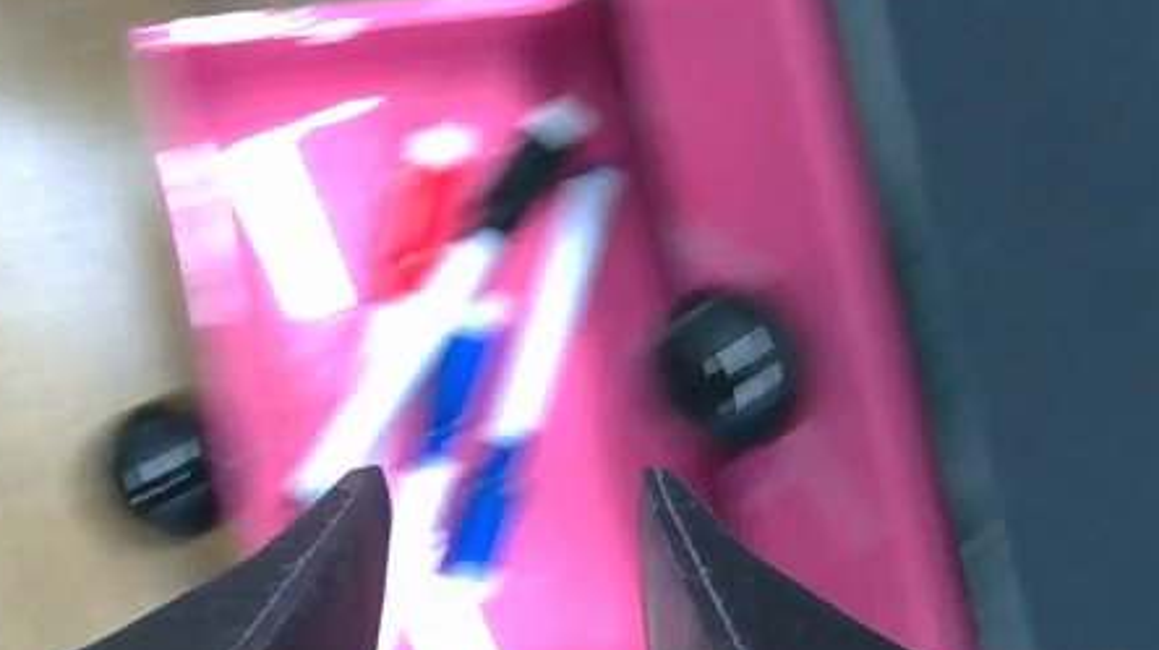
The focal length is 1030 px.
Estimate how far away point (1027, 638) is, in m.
0.16
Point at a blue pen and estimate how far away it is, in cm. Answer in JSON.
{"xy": [565, 275], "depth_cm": 24.4}
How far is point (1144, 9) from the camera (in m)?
0.18
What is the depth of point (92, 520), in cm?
27.2
